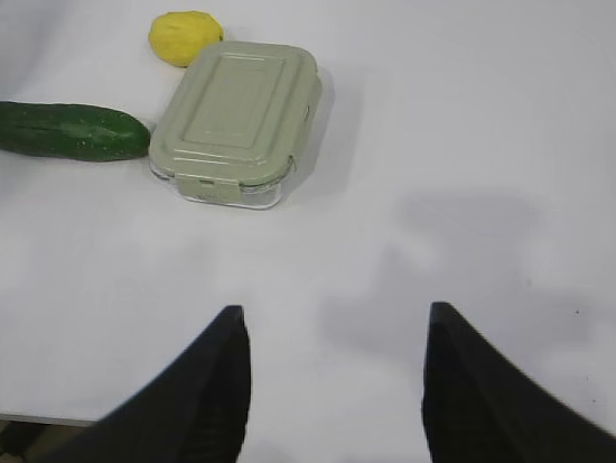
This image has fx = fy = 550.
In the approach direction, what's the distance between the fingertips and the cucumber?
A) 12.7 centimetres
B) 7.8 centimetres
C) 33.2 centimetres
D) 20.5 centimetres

C

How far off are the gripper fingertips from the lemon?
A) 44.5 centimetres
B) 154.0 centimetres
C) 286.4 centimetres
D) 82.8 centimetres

A

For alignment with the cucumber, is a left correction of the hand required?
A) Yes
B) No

A

